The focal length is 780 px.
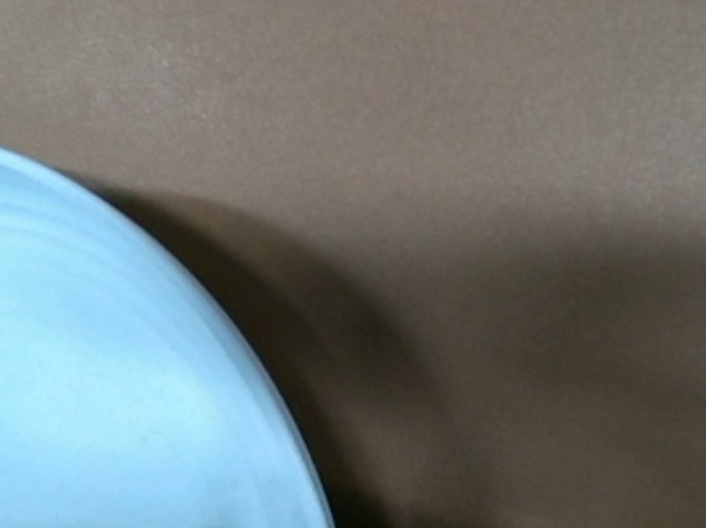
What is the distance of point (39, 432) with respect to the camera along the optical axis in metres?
0.186

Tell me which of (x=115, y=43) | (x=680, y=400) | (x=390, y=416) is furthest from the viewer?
(x=115, y=43)

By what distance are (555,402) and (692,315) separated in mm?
29

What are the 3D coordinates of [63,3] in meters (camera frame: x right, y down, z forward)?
(-0.068, -0.061, 0.187)

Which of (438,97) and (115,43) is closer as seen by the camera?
(438,97)

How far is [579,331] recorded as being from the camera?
0.467 ft

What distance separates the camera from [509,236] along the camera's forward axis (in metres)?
0.147

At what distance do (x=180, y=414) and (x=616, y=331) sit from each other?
93 millimetres

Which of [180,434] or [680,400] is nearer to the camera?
[680,400]

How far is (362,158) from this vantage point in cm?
15.8

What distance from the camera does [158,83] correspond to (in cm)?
17.7

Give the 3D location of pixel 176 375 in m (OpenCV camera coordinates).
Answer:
(-0.039, 0.025, 0.170)

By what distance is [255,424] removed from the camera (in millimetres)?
162

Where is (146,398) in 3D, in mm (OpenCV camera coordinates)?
(-46, 30, 174)

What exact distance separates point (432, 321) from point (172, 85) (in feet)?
0.257

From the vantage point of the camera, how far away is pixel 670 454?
136mm

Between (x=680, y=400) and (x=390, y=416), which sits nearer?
(x=680, y=400)

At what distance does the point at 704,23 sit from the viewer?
0.436ft

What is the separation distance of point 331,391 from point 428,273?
33 mm

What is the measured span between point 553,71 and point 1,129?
135 millimetres

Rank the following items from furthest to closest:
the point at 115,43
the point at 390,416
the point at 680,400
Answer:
the point at 115,43 > the point at 390,416 > the point at 680,400

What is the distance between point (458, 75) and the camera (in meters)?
0.150

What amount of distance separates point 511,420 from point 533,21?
74mm
